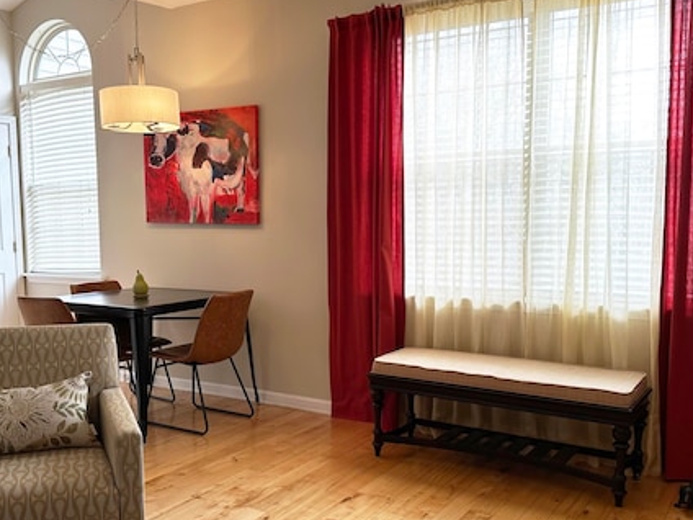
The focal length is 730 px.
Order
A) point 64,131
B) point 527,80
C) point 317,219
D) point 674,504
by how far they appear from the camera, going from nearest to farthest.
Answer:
point 674,504
point 527,80
point 317,219
point 64,131

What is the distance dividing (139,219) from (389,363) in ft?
8.22

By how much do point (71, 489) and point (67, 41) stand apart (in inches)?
178

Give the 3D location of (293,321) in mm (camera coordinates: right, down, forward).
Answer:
(-336, 387, 4589)

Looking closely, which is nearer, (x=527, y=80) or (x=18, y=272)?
(x=527, y=80)

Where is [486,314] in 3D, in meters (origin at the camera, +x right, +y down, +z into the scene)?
(0.72, 0.29, 3.87)

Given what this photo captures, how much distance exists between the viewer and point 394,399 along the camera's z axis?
4092 millimetres

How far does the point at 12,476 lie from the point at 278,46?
319 centimetres

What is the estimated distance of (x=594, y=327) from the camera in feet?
11.8

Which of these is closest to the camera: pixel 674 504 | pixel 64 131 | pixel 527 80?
pixel 674 504

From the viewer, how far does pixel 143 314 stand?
393cm

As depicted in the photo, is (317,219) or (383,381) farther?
(317,219)

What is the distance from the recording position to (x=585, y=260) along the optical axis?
357cm

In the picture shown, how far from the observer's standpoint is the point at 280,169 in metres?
4.59

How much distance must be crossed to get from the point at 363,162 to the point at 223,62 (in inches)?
52.1

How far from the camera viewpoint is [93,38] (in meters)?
5.41

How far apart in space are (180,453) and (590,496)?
2.00 meters

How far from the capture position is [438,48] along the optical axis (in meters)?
3.94

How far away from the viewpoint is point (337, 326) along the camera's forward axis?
14.2ft

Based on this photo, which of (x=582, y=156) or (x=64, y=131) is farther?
(x=64, y=131)

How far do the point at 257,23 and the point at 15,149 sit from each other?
2.60 m

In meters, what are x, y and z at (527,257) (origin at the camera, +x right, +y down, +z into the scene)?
(0.90, -0.01, 3.74)

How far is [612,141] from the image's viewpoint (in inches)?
137
